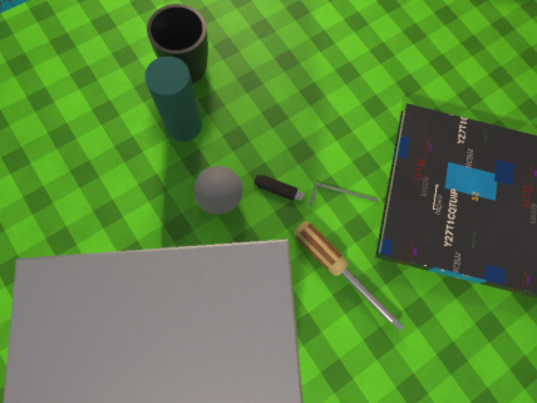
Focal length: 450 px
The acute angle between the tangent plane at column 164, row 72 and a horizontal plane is 0°.
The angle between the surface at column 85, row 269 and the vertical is 90°.
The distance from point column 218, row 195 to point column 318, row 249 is 97 millimetres.
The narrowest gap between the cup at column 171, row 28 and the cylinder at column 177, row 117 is 21 millimetres.
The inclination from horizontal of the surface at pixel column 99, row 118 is 0°.
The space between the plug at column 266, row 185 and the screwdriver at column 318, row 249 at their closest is 22 millimetres.
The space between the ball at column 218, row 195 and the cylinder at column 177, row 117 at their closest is 43 millimetres.
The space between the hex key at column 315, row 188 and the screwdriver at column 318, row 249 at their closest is 20 millimetres.
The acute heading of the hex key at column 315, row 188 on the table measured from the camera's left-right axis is 15°.
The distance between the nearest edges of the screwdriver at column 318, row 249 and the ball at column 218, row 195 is 55 millimetres.
